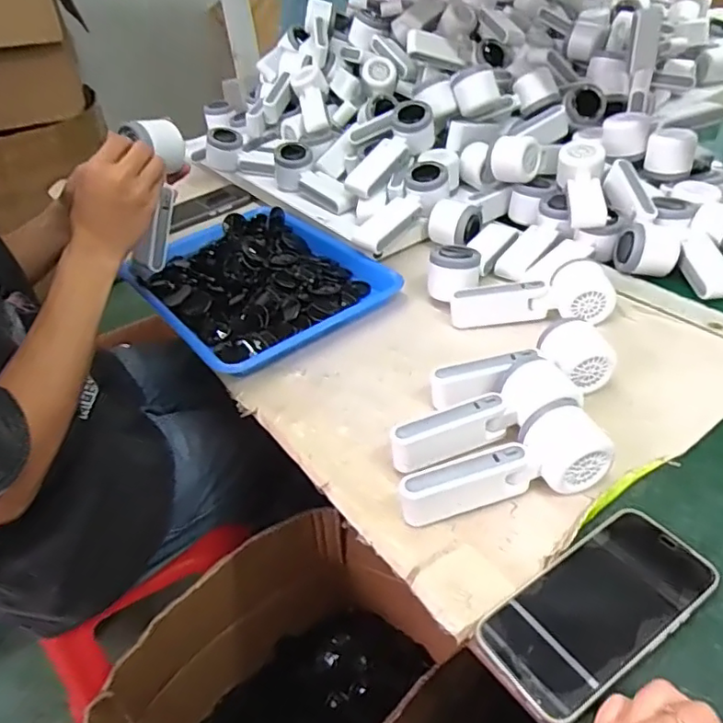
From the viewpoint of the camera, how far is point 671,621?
0.38 metres

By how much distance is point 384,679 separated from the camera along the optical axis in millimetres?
936

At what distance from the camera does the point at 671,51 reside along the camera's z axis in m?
1.07

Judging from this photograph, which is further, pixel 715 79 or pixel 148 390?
pixel 715 79

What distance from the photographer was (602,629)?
14.98 inches

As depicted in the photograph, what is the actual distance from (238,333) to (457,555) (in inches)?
14.30

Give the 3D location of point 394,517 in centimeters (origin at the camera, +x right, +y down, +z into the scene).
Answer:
(2.6, 12.4, 46.9)

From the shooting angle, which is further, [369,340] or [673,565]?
[369,340]

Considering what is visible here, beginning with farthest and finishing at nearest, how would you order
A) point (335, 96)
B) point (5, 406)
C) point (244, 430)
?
point (335, 96), point (244, 430), point (5, 406)

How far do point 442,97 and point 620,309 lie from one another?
443 mm

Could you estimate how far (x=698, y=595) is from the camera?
388 millimetres

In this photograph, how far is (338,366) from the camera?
636mm

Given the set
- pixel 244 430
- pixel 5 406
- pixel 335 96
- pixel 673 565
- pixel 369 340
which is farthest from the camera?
pixel 335 96

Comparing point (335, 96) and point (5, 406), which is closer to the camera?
point (5, 406)

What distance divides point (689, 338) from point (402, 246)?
1.194 ft

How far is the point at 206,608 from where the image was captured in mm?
782

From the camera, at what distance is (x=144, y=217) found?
623mm

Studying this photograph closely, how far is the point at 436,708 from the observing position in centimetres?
63.8

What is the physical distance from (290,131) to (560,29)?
56.2 cm

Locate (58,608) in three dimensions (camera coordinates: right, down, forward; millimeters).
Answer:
(-349, 284, 677)

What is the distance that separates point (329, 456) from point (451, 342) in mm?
203

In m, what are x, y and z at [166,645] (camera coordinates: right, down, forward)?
(-0.248, 0.360, 0.746)

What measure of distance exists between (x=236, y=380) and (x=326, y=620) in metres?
0.56
